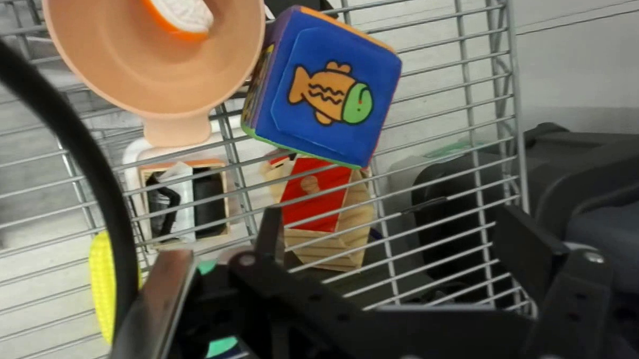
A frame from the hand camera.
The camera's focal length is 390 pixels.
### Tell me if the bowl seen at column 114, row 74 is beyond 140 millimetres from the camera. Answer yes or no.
yes

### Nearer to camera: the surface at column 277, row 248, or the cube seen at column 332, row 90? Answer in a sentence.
In this photo, of the surface at column 277, row 248 and the cube seen at column 332, row 90, the one closer to the camera is the surface at column 277, row 248.

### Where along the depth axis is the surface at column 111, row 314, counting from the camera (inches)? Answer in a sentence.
Looking through the camera, the surface at column 111, row 314 is about 10.4 inches away.

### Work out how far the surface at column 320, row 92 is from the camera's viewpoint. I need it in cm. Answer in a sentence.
Looking through the camera, the surface at column 320, row 92 is about 22.9 centimetres away.

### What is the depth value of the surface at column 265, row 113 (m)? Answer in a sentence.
The depth of the surface at column 265, row 113 is 0.228 metres.

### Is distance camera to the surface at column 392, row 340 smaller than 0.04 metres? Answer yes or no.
no

